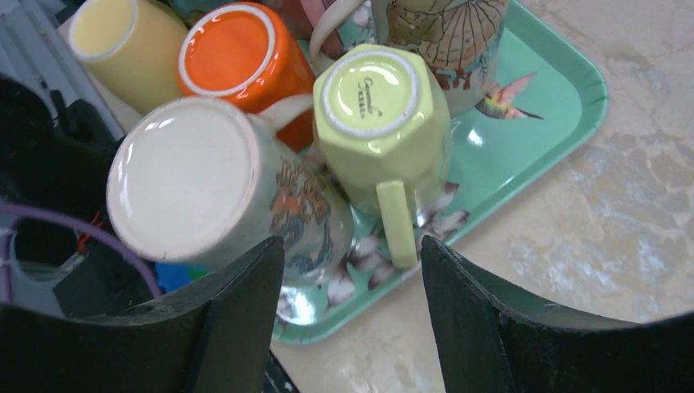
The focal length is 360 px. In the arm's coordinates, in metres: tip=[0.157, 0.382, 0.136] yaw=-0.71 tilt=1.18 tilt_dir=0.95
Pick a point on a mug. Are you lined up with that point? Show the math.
Mug: at (213, 188)
Going straight down, the gripper lands at: (382, 291)
Offset right in the image: about -0.052 m
Offset up in the image: about 0.029 m
Image right, in the arm's axes = (cos(yaw), sin(yaw)) = (cos(-0.71), sin(-0.71)) = (0.758, -0.652)
Image up, in the arm's axes = (-sin(yaw), cos(yaw)) = (0.652, 0.758)
Move = offset right * image right + offset up * image up = -0.052 * (0.758, -0.652) + 0.029 * (0.652, 0.758) = (-0.021, 0.056) m
New position = tip + move = (0.157, 0.382) + (-0.021, 0.056) = (0.136, 0.438) m
Length of the move = sqrt((-0.021)^2 + 0.056^2) = 0.060 m
Lined up (within 0.02 m)? 0.060 >= 0.02, so no
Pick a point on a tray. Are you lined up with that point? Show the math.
Tray: at (506, 149)
Going straight down, the gripper lands at: (382, 291)
Offset right in the image: about 0.095 m
Offset up in the image: about 0.101 m
Image right, in the arm's axes = (cos(yaw), sin(yaw)) = (cos(-0.71), sin(-0.71)) = (0.758, -0.652)
Image up, in the arm's axes = (-sin(yaw), cos(yaw)) = (0.652, 0.758)
Move = offset right * image right + offset up * image up = 0.095 * (0.758, -0.652) + 0.101 * (0.652, 0.758) = (0.138, 0.015) m
New position = tip + move = (0.157, 0.382) + (0.138, 0.015) = (0.295, 0.397) m
Length of the move = sqrt(0.138^2 + 0.015^2) = 0.139 m
Lined up (within 0.02 m)? 0.139 >= 0.02, so no
